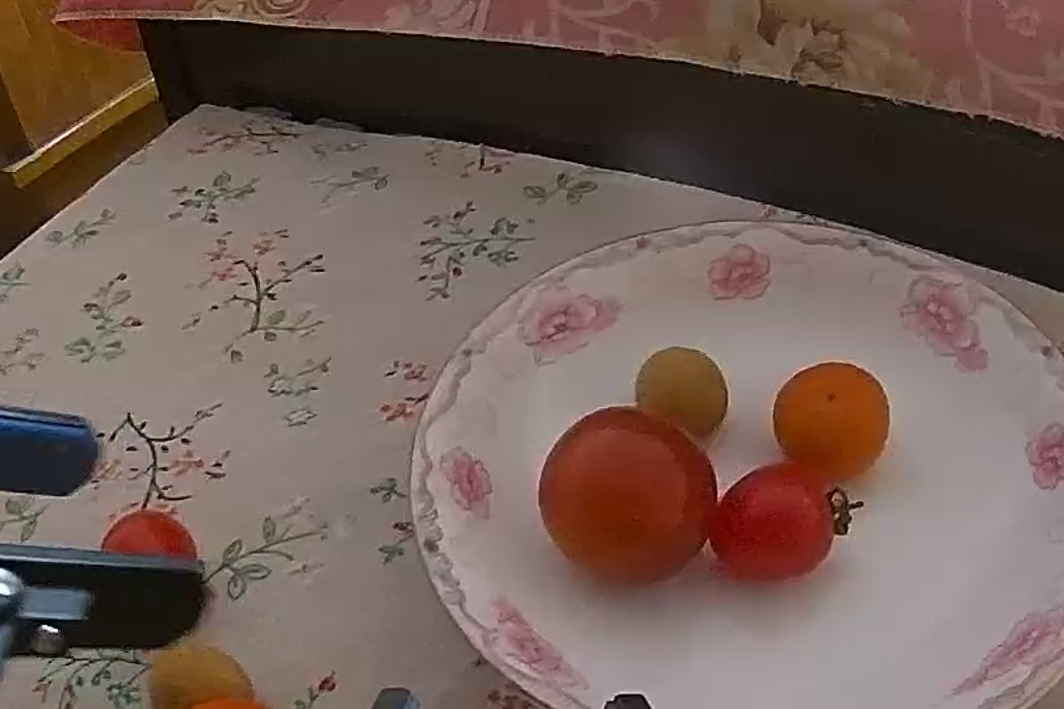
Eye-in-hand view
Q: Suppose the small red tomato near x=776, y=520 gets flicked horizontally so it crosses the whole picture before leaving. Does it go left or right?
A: left
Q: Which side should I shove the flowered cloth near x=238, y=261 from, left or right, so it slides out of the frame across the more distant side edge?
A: left
